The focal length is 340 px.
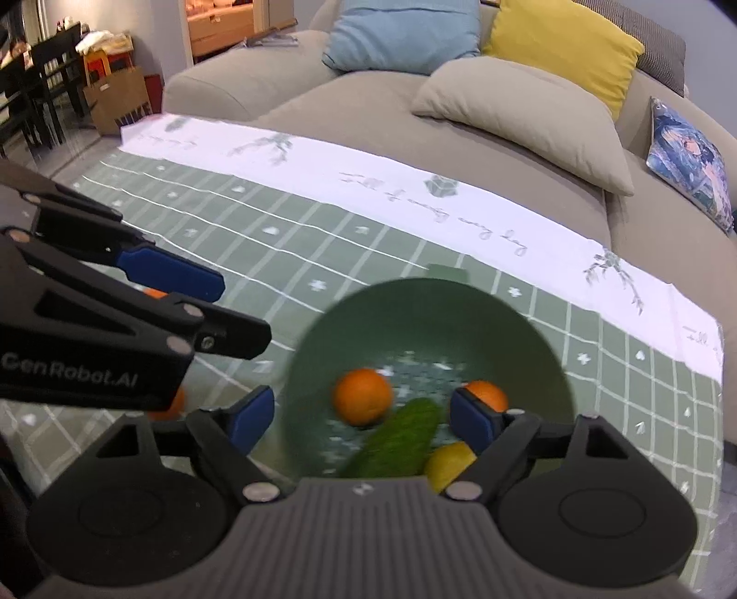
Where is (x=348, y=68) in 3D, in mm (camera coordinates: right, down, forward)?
(-46, -678, 797)

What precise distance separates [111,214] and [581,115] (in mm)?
755

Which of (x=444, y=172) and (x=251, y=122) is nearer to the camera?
(x=444, y=172)

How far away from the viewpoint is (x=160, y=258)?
13.2cm

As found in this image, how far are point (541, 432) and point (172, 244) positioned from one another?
0.421m

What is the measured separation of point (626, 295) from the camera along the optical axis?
0.371 metres

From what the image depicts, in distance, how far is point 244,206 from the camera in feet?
1.366

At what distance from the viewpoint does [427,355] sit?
11.70 inches

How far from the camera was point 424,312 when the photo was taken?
0.270m

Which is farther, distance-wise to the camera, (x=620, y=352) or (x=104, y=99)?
(x=104, y=99)

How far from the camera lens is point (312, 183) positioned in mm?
451

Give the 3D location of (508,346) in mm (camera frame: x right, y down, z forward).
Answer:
(113, 28, 253)

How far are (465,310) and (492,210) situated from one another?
0.247 metres

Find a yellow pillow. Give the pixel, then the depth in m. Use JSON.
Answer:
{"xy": [561, 50], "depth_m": 0.612}

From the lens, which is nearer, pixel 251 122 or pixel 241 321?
pixel 241 321

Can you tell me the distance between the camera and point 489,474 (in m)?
0.062

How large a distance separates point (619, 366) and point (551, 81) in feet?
2.216

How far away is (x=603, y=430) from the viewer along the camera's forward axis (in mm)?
71
